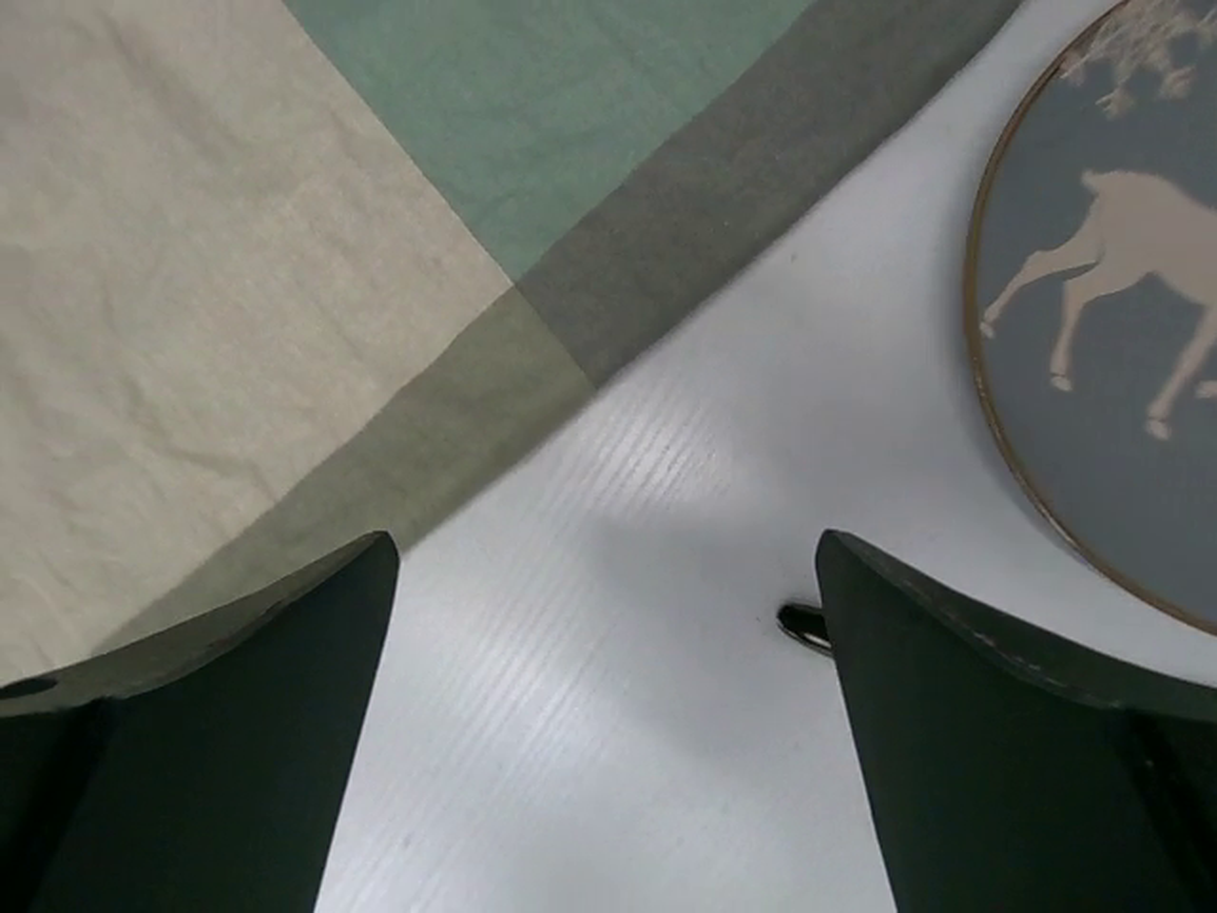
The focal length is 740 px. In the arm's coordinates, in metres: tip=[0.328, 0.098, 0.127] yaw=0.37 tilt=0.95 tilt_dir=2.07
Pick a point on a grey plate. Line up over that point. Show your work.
Grey plate: pixel (1092, 246)
Spot straight below the gripper: (663, 535)
Error right in the picture ≈ 0.137 m
Error up in the picture ≈ 0.091 m
Picture right, in the arm's axes = (cos(yaw), sin(yaw)) = (cos(0.37), sin(0.37)) = (0.932, 0.362)
Picture up, in the arm's axes = (-sin(yaw), cos(yaw)) = (-0.362, 0.932)
Move = error right * picture right + error up * picture up = 0.137 * (0.932, 0.362) + 0.091 * (-0.362, 0.932) = (0.095, 0.134) m
Target = tip + move = (0.328, 0.098) + (0.095, 0.134) = (0.423, 0.232) m
Length of the move = sqrt(0.095^2 + 0.134^2) = 0.164 m
Lined up before the move (within 0.02 m)? 0.164 >= 0.02, so no
